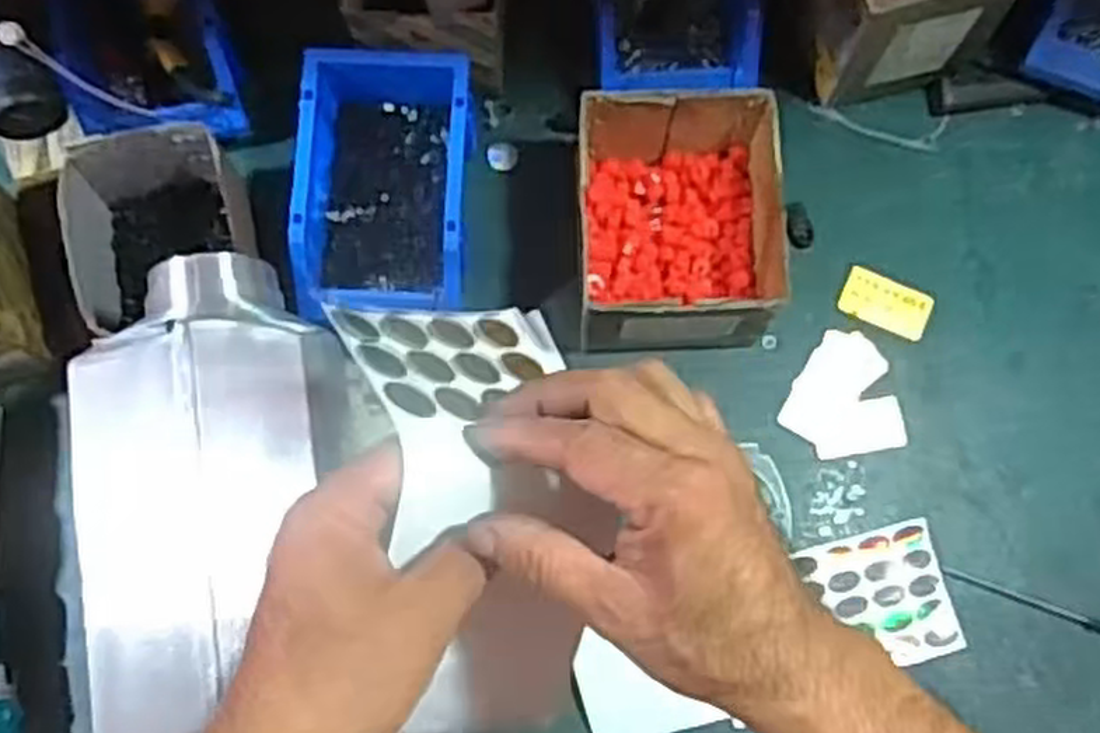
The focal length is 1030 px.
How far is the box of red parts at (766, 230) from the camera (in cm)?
71.8
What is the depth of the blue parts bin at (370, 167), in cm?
72.7
